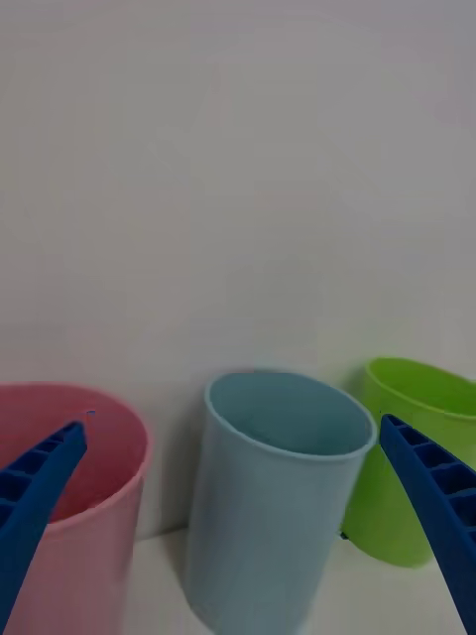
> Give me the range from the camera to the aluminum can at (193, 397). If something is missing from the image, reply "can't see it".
can't see it
> Depth reading at the spot at (156, 604)?
About 15.6 inches
> For this image, determine the depth of the pink bin. If something is missing from the image, reply "can't see it".
About 14.2 inches
> At which pixel can you see a light blue bin, and how far away, in inches? If something is missing from the image, reply "can't see it".
(273, 477), 12.3 inches
